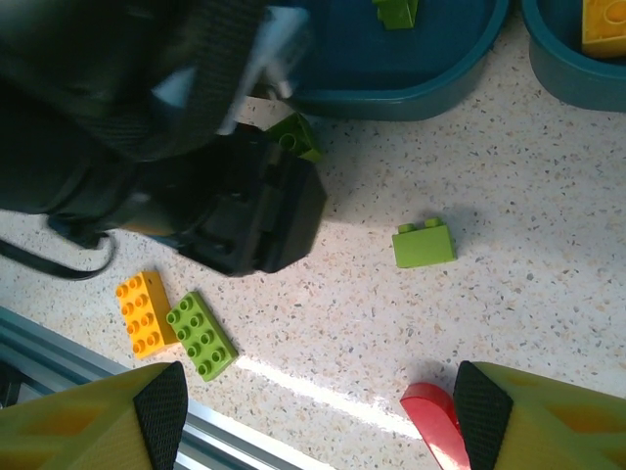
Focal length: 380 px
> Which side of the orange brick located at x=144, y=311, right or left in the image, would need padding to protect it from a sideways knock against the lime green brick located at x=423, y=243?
Right
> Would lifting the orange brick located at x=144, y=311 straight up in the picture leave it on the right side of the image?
No
